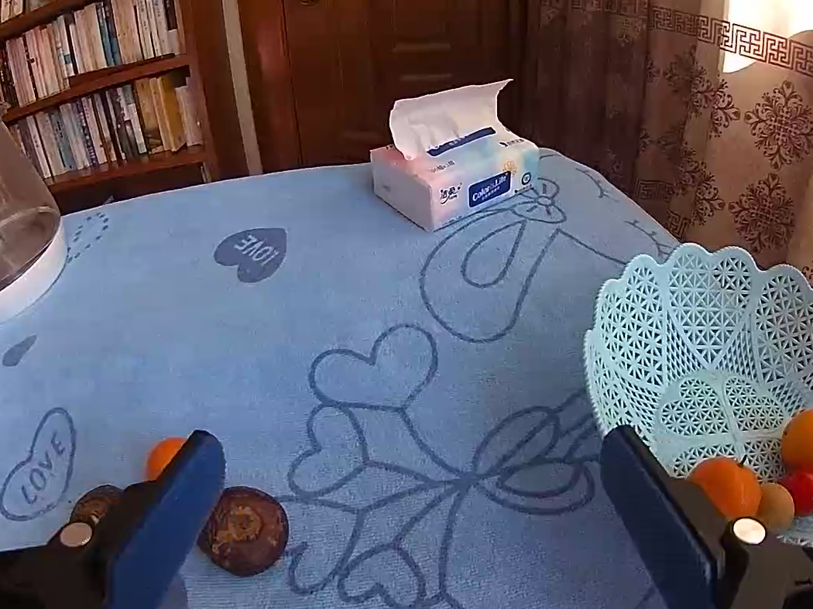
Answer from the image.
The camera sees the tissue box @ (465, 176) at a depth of 37.2 cm.
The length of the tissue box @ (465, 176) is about 15.0 cm.
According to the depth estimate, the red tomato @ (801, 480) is 16.4 cm from the camera.
